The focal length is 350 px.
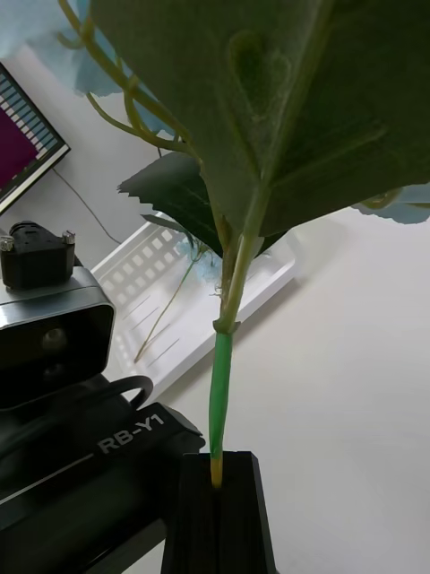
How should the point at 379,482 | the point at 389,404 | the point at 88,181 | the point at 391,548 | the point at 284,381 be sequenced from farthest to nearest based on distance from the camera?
the point at 88,181, the point at 284,381, the point at 389,404, the point at 379,482, the point at 391,548

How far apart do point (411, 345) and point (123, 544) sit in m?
0.384

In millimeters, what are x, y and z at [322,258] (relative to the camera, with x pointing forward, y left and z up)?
(550, -174, 46)

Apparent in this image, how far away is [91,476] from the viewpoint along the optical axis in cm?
12.6

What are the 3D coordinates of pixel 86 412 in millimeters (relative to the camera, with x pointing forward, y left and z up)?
(148, 53, -52)

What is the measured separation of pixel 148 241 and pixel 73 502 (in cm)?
59.9

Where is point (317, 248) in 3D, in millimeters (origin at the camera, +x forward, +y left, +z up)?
(568, -173, 64)

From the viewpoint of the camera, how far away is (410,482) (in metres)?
0.326

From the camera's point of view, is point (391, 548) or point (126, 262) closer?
point (391, 548)

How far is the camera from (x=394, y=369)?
39.5 centimetres

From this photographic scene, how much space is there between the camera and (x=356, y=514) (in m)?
0.331

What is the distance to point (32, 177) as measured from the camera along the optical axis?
5.723ft

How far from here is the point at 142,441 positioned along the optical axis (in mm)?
141

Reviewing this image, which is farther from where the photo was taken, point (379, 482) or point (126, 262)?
point (126, 262)

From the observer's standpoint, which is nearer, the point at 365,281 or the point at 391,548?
the point at 391,548

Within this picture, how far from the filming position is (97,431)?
0.469 feet

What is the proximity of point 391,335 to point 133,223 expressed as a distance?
1935 mm

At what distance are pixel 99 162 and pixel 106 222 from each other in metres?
0.344

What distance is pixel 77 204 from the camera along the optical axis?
6.507ft

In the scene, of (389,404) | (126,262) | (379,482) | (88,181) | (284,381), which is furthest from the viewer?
(88,181)

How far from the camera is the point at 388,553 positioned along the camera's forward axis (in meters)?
0.303

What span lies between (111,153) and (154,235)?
1.472 meters

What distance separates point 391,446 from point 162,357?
349 millimetres
